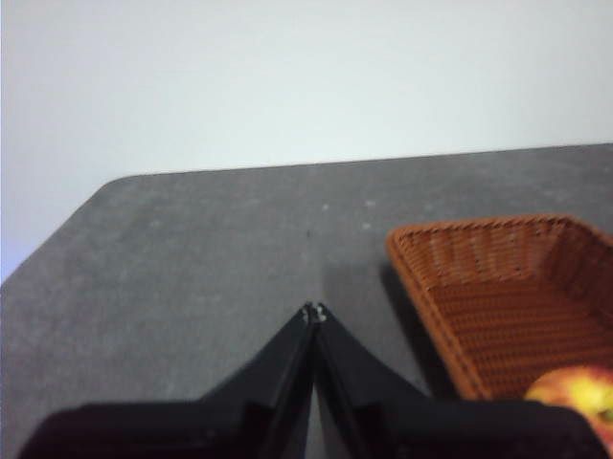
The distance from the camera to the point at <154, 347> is 378 mm.
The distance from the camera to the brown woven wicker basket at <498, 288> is 413 mm.
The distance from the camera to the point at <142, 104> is 715 mm.
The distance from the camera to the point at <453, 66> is 736 mm.
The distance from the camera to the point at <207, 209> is 634 mm.
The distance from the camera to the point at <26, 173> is 744 mm.
